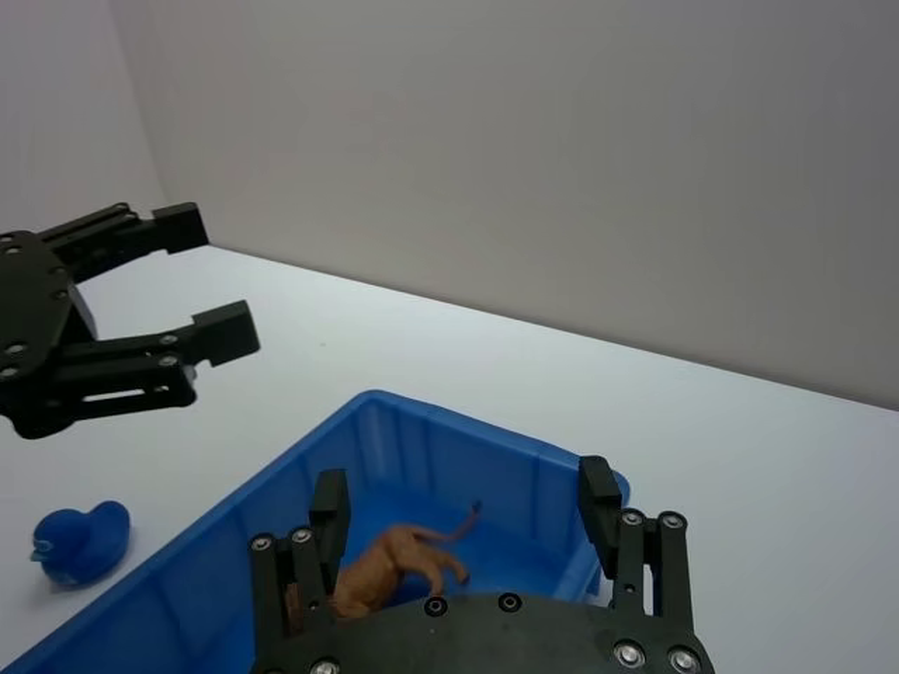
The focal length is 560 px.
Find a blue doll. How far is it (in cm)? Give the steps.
Position in the image: (79, 541)
Edges: (75, 510), (89, 584)
Apparent span = √((89 - 75)² + (584 - 510)²) = 75 px
Actual span ≈ 4.7 cm
Distance from the camera = focal length · actual span / apparent span = 560 · 4.7 / 75 = 35.1 cm
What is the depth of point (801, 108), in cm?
38.3
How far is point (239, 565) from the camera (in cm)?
29.2
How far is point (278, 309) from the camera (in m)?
0.629
